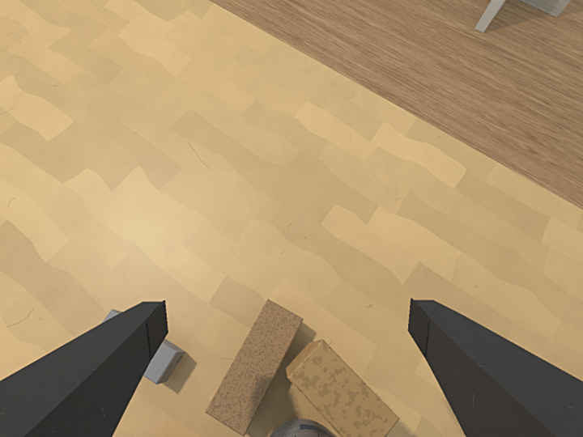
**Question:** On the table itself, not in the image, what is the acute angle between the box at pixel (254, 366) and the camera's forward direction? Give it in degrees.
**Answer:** about 24°

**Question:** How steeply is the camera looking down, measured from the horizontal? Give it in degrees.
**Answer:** about 69°

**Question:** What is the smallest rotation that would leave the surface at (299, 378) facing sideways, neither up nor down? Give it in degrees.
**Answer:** about 90°

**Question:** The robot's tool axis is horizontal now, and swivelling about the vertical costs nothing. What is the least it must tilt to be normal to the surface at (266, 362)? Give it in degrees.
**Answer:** about 90°

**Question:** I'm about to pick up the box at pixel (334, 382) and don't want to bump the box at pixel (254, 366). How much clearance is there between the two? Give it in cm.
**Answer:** about 0.5 cm

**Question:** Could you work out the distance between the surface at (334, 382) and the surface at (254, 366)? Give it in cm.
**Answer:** about 7.7 cm

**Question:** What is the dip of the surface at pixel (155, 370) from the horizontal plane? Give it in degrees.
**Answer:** about 0°

